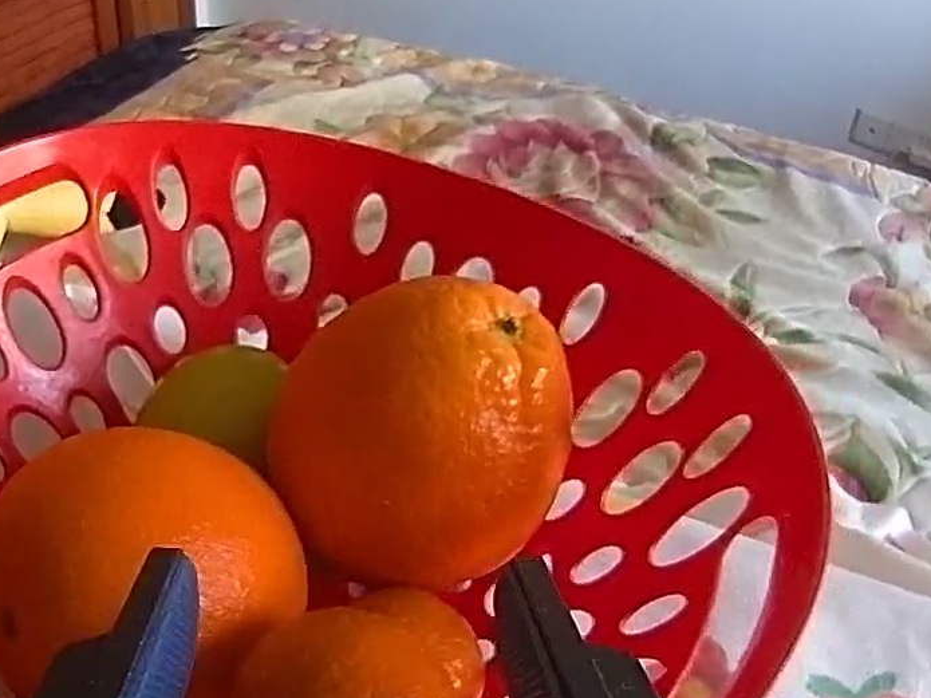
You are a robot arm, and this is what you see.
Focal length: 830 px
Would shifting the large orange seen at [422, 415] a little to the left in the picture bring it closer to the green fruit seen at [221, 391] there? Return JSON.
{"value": "yes"}

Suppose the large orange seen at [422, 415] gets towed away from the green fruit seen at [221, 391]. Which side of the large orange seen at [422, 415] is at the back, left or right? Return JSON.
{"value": "left"}

